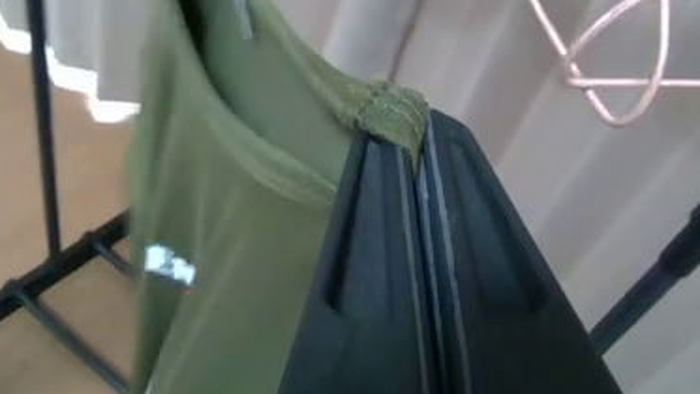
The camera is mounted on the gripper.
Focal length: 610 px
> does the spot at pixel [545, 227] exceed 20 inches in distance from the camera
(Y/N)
Y.
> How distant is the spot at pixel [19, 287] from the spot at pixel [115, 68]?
Straight line: 20.2 inches.
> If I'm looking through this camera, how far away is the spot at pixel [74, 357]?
The camera is 41.2 inches from the spot at pixel [74, 357].
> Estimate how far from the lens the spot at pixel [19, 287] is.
About 42.4 inches.
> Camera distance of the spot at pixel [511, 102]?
The spot at pixel [511, 102] sits about 34.6 inches away.
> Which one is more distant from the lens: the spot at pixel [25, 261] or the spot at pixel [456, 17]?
the spot at pixel [25, 261]
